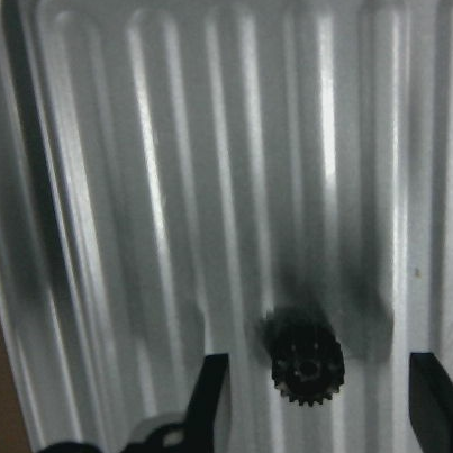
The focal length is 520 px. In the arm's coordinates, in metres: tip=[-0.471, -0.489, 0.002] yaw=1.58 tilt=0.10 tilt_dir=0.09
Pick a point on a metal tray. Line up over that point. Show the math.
Metal tray: at (224, 125)
Spot straight below the gripper: (318, 381)
Gap right in the image: about -0.025 m
Gap up in the image: about 0.079 m
Image right, in the arm's axes = (cos(yaw), sin(yaw)) = (cos(1.58), sin(1.58)) = (-0.009, 1.000)
Image up, in the arm's axes = (-sin(yaw), cos(yaw)) = (-1.000, -0.009)
Move = gap right * image right + gap up * image up = -0.025 * (-0.009, 1.000) + 0.079 * (-1.000, -0.009) = (-0.079, -0.026) m
Goal = tip + move = (-0.471, -0.489) + (-0.079, -0.026) = (-0.550, -0.515) m
Length of the move = sqrt((-0.079)^2 + (-0.026)^2) = 0.083 m
Already lined up (within 0.02 m)? 0.083 >= 0.02, so no
